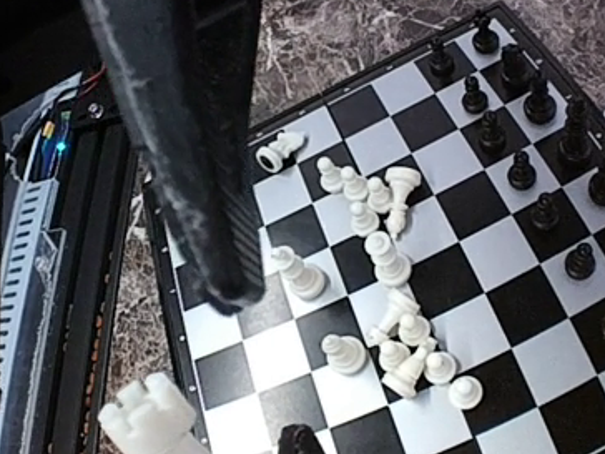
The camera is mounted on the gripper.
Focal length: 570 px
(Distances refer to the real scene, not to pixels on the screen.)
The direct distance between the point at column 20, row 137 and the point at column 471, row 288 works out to 428 mm.
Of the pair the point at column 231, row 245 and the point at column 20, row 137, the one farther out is the point at column 20, row 137.
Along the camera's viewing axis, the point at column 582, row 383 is 240 mm out.
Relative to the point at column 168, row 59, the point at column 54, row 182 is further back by 381 mm.
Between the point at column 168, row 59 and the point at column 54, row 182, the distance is 428 mm.
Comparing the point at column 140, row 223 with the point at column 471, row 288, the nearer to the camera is the point at column 471, row 288.
